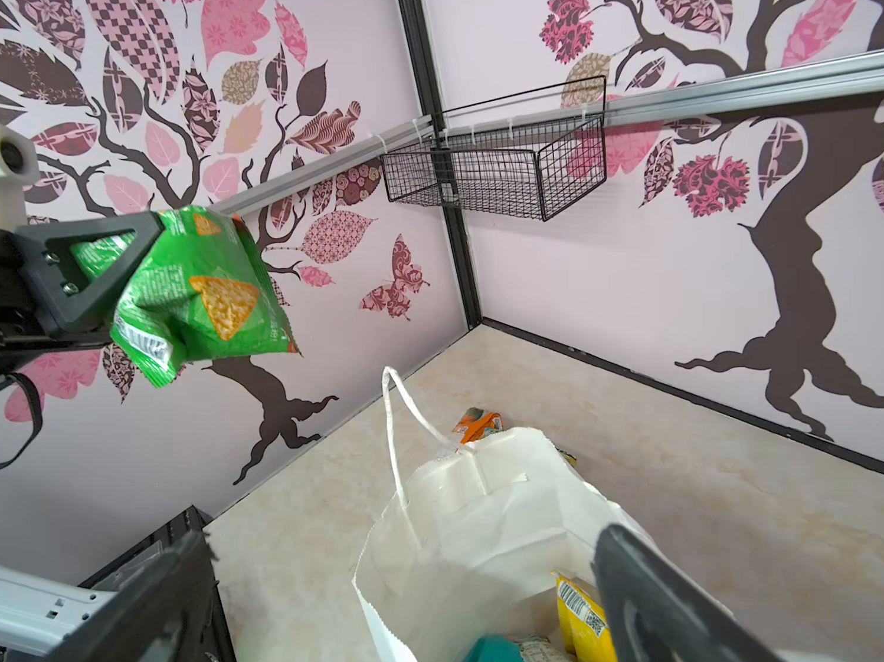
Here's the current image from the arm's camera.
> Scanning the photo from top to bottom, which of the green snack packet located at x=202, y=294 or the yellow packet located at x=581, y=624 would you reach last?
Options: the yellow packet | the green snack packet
the yellow packet
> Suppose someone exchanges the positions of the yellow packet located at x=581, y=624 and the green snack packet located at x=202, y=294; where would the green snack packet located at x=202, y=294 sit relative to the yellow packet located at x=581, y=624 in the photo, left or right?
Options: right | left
right
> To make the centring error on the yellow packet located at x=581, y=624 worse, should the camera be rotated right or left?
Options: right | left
left
